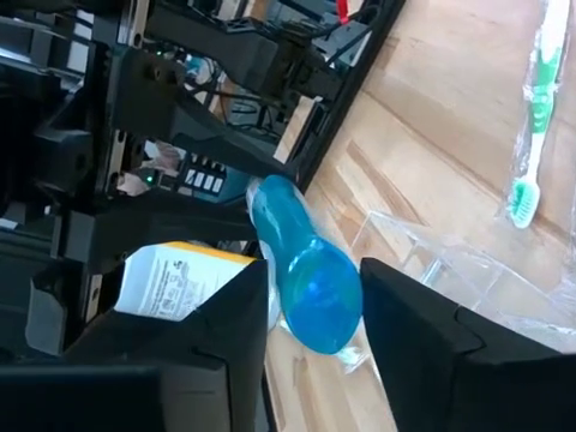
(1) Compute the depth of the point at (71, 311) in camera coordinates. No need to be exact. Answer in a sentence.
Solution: Seen from the camera, the point at (71, 311) lies at a depth of 7 inches.
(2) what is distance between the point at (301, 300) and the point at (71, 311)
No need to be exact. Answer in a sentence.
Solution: A straight line from the point at (301, 300) to the point at (71, 311) would be 5 inches long.
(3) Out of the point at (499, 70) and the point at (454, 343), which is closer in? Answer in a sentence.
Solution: Checking the point at (499, 70) against the point at (454, 343), the one with less depth is the point at (454, 343).
